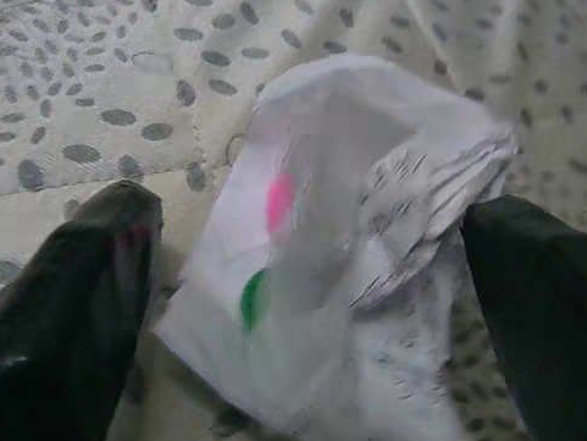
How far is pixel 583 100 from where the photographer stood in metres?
0.192

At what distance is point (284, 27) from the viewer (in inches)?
6.13

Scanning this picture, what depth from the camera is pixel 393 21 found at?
17.6cm

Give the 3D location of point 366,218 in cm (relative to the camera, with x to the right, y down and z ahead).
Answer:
(1.4, -0.1, 9.9)

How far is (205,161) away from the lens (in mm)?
124

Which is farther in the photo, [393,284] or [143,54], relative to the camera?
[143,54]

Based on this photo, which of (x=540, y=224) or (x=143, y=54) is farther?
(x=143, y=54)

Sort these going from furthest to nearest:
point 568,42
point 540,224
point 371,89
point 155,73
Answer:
point 568,42 > point 155,73 > point 371,89 > point 540,224

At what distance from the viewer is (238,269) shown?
3.85 inches

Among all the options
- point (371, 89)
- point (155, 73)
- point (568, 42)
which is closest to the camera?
point (371, 89)

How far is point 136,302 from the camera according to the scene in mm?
89

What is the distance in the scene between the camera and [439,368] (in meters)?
0.104

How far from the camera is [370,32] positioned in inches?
6.65

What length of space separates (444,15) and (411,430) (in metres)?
0.152

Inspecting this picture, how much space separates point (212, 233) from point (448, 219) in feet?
0.158

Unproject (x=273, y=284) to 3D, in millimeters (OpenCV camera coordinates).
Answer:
(-4, 12, 96)

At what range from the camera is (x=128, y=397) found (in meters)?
0.095

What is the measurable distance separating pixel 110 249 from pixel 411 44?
0.454 ft

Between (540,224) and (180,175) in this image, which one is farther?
(180,175)

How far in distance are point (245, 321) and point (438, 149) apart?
0.053 meters

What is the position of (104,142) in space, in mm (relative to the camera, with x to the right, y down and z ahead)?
(-46, -19, 118)

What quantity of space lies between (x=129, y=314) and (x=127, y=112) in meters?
0.059

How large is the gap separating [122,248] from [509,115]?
145mm
